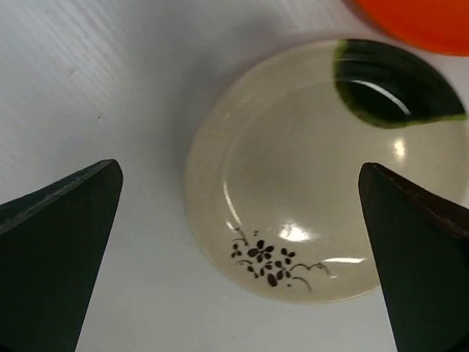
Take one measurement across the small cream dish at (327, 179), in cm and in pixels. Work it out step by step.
Real size ≈ 15.4 cm
Edges: (219, 268), (429, 65)
Apparent size = √((429 - 219)² + (268 - 65)²) = 292 px
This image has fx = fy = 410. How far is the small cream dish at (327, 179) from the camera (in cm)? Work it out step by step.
Depth = focal length · real size / apparent size = 410 · 15.4 / 292 = 21.6 cm
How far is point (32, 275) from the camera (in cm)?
9.2
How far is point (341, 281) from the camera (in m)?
0.246
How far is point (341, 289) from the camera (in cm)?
24.7
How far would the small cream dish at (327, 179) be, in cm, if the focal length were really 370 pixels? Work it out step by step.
Depth = focal length · real size / apparent size = 370 · 15.4 / 292 = 19.5 cm
